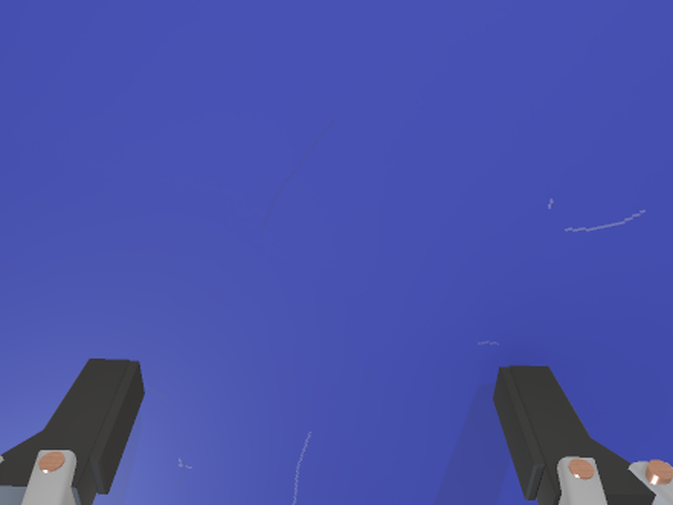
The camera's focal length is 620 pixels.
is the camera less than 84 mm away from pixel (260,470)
No
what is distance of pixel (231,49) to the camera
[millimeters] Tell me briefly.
That's 131 mm.
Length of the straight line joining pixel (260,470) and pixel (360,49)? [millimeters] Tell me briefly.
I get 116 mm.
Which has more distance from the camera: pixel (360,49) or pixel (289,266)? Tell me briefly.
Pixel (289,266).
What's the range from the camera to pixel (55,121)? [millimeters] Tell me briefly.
Close to 140 mm.
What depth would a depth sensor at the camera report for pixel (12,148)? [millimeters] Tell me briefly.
The camera is 143 mm from pixel (12,148).
